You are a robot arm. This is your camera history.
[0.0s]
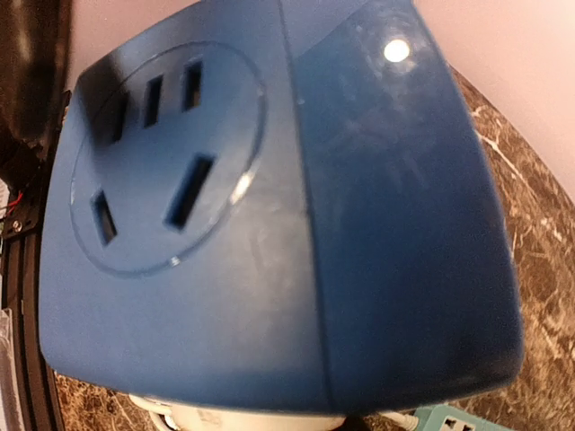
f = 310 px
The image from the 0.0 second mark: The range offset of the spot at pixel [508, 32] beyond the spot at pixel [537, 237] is fifty-eight millimetres.
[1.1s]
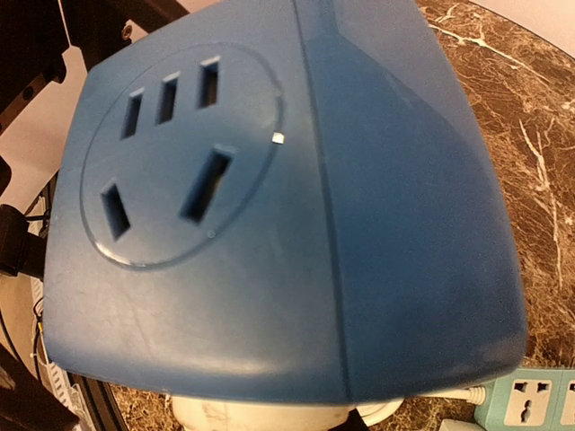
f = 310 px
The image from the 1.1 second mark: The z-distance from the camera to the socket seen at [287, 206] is twenty-six millimetres.
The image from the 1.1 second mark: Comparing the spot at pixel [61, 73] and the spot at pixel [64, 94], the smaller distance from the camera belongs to the spot at pixel [61, 73].
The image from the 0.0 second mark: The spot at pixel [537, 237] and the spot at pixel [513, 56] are three hundred eleven millimetres apart.
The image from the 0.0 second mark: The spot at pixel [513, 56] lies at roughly three hundred sixty-four millimetres from the camera.
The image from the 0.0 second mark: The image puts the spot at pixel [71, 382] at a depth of two hundred twenty-two millimetres.
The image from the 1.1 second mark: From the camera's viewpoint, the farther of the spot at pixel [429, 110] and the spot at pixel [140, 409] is the spot at pixel [140, 409].
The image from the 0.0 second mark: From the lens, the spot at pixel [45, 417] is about one hundred ninety-nine millimetres away.
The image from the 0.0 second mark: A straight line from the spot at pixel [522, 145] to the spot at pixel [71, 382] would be six hundred sixty-five millimetres long.
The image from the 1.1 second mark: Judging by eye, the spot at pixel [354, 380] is twenty-one millimetres from the camera.
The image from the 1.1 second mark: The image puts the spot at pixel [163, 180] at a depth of thirty-one millimetres.
